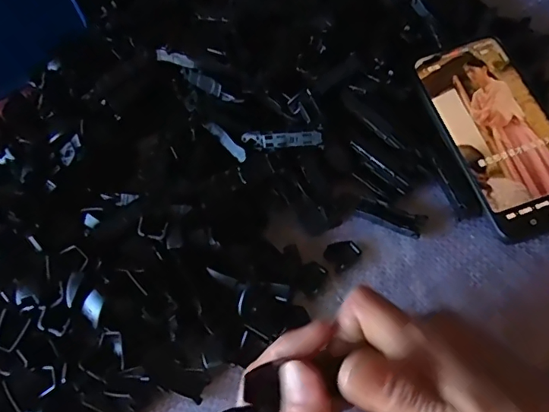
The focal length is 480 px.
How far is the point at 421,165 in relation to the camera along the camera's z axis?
349 millimetres

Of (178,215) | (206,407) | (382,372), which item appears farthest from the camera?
(178,215)

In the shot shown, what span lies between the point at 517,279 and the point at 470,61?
0.17 metres

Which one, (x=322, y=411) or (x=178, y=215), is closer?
(x=322, y=411)

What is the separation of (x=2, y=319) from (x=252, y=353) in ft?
0.50

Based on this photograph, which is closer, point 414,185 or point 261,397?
point 261,397

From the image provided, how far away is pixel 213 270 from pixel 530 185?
22.6cm

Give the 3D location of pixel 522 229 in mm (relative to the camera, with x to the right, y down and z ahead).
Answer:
(169, 16, 318)

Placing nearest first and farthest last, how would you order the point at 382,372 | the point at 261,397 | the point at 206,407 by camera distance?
the point at 382,372 < the point at 261,397 < the point at 206,407

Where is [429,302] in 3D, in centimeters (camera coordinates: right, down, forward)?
(10.1, 6.2, 30.6)

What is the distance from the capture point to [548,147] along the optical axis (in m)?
0.34

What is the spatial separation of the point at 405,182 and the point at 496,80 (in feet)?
0.35

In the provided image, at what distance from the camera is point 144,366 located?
0.29 m

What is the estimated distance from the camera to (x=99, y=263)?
30.9 cm

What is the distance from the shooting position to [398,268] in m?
0.33

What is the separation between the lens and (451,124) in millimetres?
352

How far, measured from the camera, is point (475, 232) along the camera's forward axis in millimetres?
331

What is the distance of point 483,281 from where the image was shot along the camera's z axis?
1.018 feet

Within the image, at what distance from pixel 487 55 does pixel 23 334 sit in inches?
15.03

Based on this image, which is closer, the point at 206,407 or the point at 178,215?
the point at 206,407

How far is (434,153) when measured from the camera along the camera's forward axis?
1.148ft

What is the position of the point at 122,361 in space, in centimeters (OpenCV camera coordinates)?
(-9.0, 9.2, 29.1)

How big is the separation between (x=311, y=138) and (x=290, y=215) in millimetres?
58
